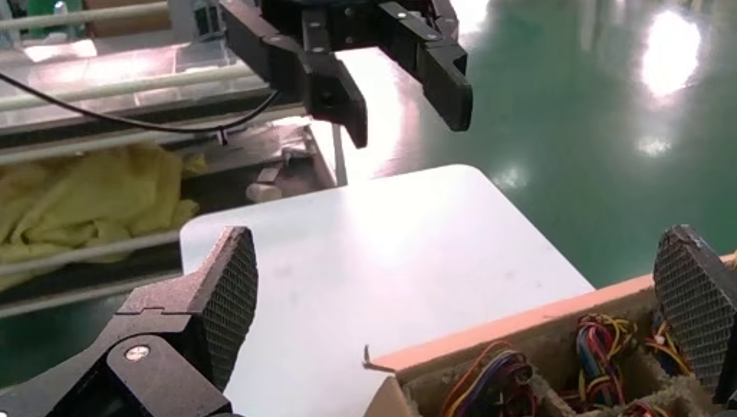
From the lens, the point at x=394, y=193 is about 115.7 cm away.
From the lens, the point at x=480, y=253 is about 98.4 cm away.
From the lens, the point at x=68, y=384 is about 9.6 cm away.
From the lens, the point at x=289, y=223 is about 109.4 cm away.
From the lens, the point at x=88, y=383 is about 10.0 cm away.
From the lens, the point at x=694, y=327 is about 12.5 cm away.
